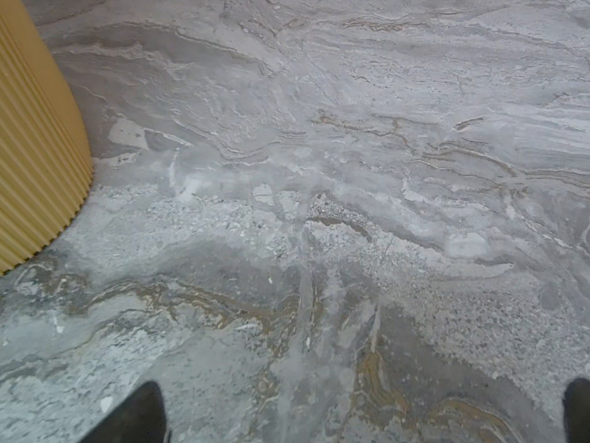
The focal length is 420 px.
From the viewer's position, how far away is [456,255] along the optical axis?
23.0cm

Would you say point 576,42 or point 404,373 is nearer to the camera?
point 404,373

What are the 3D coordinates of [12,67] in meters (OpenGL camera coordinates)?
(-0.128, 0.068, -0.215)

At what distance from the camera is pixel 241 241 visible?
0.255 metres

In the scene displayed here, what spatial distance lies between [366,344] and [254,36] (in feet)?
0.862

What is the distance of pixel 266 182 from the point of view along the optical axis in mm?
275

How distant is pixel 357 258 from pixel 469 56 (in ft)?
0.652

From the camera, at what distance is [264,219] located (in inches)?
10.27

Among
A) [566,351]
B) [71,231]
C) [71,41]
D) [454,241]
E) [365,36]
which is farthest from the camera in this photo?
[71,41]

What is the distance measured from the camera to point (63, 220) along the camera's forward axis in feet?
0.887

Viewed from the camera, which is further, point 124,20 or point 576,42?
point 124,20

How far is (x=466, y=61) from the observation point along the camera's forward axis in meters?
0.314

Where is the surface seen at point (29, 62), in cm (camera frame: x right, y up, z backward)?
(-13.1, 7.7, -23.2)

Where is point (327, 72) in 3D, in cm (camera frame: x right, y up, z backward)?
(2.7, 11.1, -32.5)

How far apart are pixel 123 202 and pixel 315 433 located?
0.171 metres

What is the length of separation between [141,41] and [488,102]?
0.292m

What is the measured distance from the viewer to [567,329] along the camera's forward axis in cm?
20.1

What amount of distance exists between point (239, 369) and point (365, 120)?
0.557 ft

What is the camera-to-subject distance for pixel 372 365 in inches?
8.20

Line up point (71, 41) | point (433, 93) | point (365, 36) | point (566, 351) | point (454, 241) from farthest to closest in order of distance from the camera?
point (71, 41), point (365, 36), point (433, 93), point (454, 241), point (566, 351)

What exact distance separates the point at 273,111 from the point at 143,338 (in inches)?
6.28

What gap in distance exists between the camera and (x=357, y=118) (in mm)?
295
